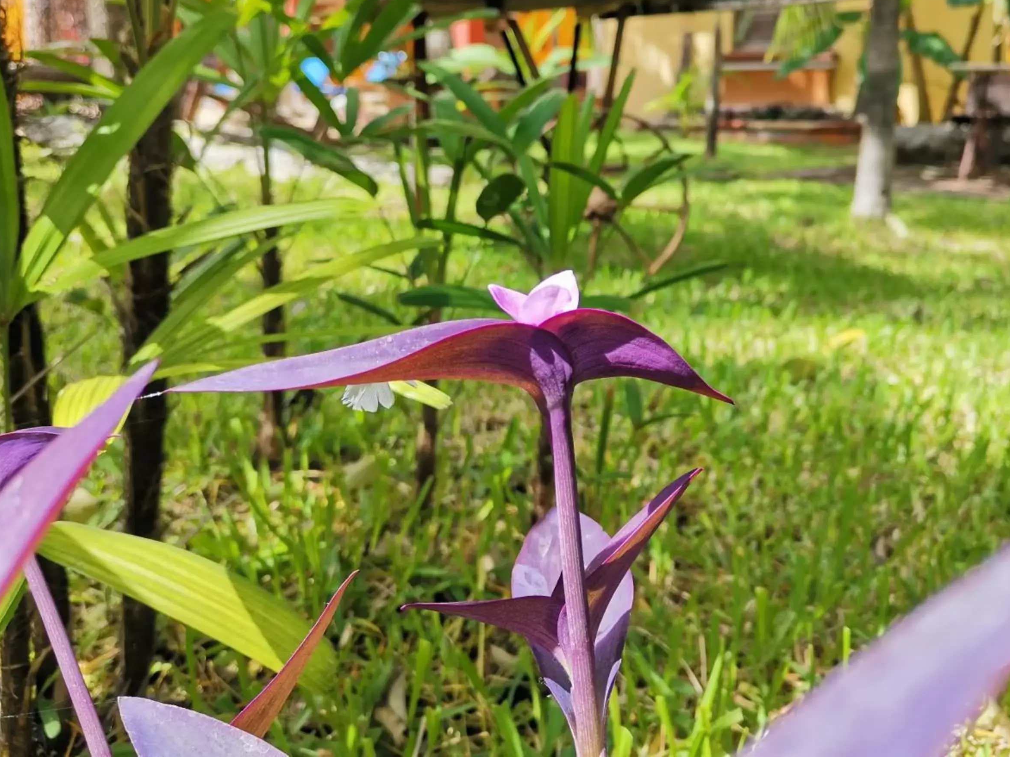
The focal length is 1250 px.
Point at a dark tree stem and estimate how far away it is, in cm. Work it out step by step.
Pixel: (146, 409)
Opposite edges: (130, 694), (172, 99)
Size in the image = √((172 - 130)² + (694 - 99)²) = 596 px
Actual size ≈ 56.5 cm
Distance = focal length · actual size / size in the image = 1250 · 56.5 / 596 = 118.5 cm
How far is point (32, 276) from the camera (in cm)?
103.7
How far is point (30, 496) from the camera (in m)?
0.66
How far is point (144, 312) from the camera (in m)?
1.19
